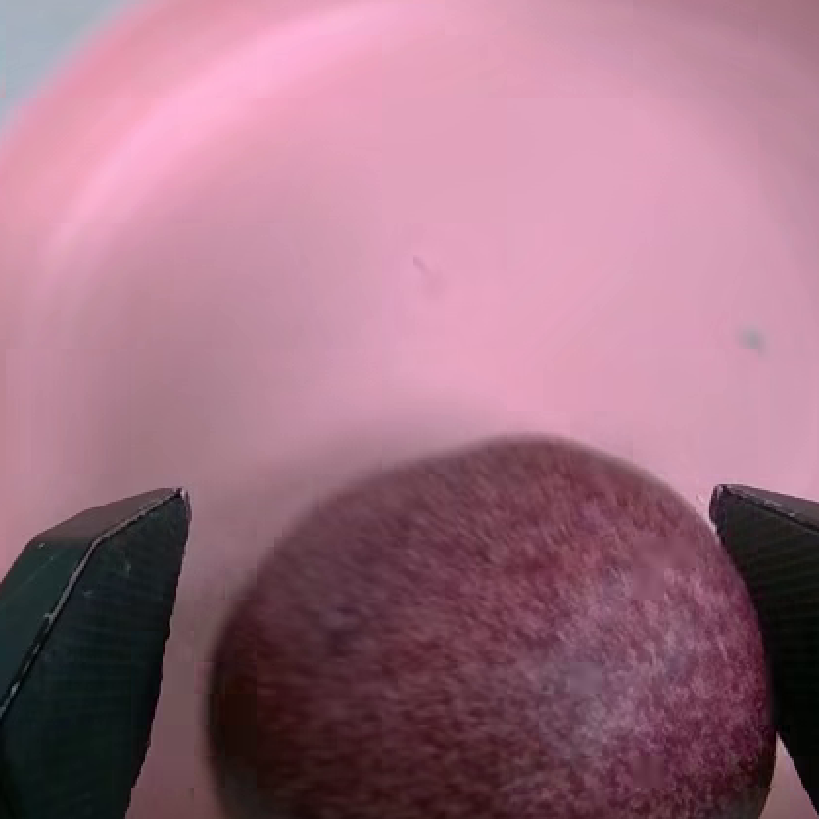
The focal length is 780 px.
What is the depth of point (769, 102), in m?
0.14
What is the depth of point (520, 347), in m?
0.13
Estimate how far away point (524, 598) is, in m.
0.07
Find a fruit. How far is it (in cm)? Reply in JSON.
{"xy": [500, 680], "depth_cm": 6.7}
